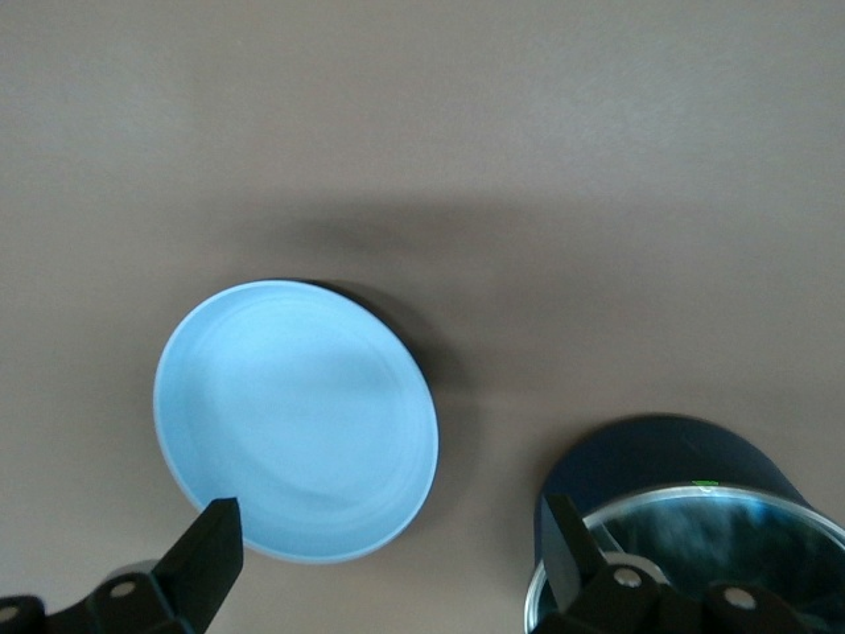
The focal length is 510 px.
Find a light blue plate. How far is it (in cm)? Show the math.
Pixel: (295, 408)
Opposite edges: (175, 330), (419, 509)
Size in the image = sqrt((419 - 175)**2 + (509 - 330)**2) = 303 px
Actual size ~ 20.2 cm
Distance = focal length * actual size / size in the image = 510 * 20.2 / 303 = 34.0 cm
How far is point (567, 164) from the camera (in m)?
0.293
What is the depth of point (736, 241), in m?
0.287
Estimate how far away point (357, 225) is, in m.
0.326
